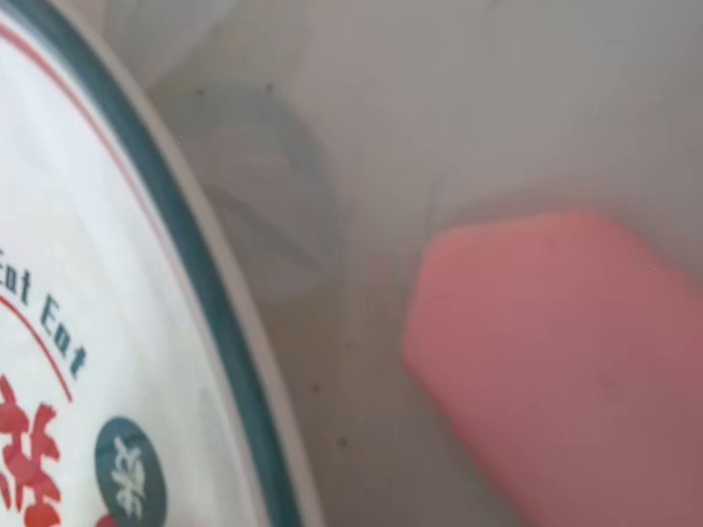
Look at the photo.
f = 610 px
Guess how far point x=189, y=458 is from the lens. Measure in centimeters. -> 8.3 cm from the camera.
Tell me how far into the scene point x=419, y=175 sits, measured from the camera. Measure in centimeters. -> Close to 7.9 cm.
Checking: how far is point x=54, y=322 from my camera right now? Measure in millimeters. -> 98 mm, roughly.
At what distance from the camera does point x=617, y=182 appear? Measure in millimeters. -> About 71 mm.
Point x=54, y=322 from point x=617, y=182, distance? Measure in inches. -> 3.2 in
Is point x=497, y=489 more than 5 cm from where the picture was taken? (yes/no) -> Yes.
